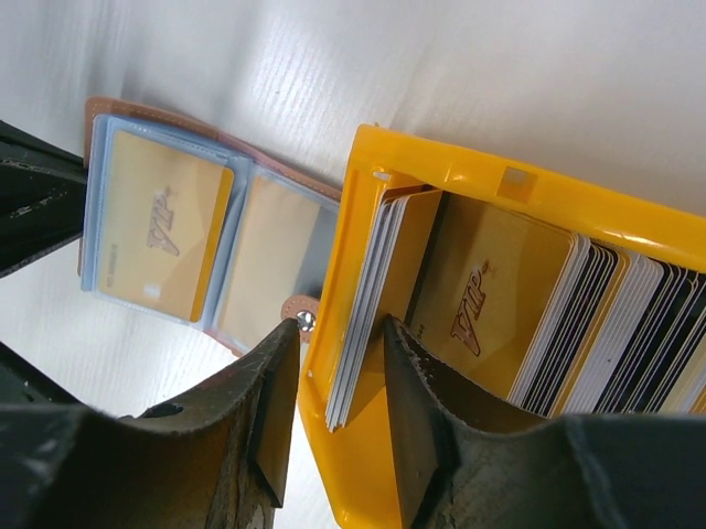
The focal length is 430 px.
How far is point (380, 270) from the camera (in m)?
0.13
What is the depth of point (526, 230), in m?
0.13
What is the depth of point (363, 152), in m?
0.13
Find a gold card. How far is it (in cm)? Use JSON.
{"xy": [168, 195], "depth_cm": 19.8}
